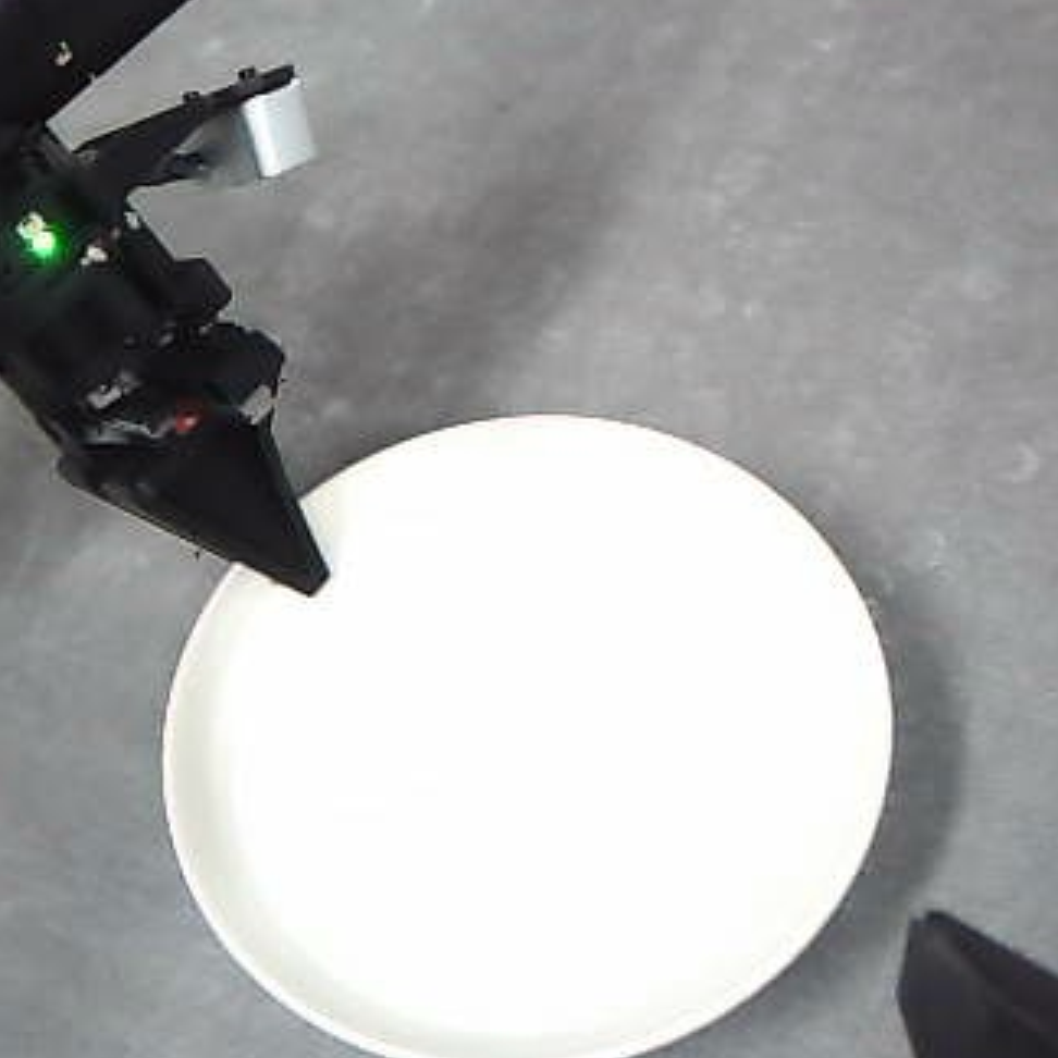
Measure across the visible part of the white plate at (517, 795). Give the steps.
True span ≈ 21.1 cm
Edges: (164, 746), (889, 746)
Span in the image = 889 - 164 = 725 px
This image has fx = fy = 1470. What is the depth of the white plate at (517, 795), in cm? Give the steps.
Depth = focal length * true span / span in the image = 1470 * 21.1 / 725 = 42.8 cm
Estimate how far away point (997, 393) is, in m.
0.478
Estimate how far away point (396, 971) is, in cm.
41.8
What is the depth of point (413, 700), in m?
0.462
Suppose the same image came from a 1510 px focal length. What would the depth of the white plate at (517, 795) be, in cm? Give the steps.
Depth = focal length * true span / span in the image = 1510 * 21.1 / 725 = 43.9 cm
